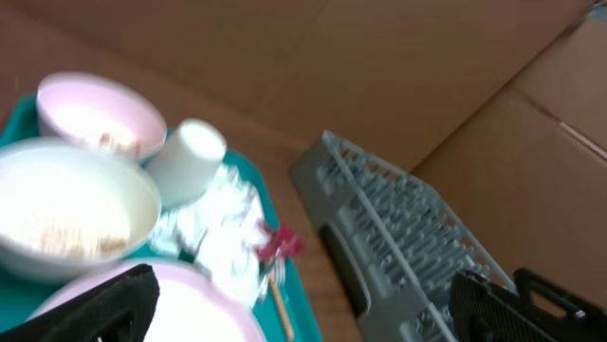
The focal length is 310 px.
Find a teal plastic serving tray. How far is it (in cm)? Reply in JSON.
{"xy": [24, 294], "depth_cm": 20.8}
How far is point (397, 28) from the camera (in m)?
0.664
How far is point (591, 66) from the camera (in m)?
0.775
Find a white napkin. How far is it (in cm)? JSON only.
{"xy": [210, 228], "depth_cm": 31.2}
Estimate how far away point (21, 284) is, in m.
0.210
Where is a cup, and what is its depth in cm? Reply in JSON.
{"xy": [182, 167], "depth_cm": 32.0}
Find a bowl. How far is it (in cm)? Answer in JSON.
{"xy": [62, 179], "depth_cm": 25.2}
